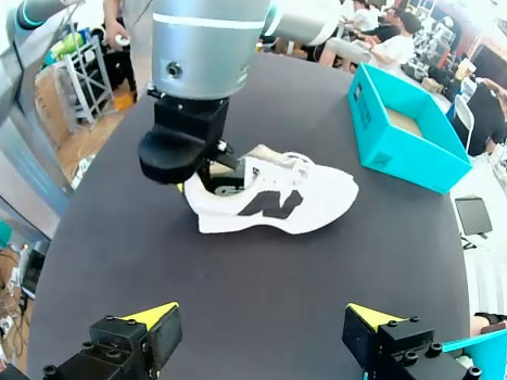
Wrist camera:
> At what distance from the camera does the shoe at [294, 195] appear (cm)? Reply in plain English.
About 34.2 cm from the camera.
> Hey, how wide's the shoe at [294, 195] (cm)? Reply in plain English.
About 12.0 cm across.
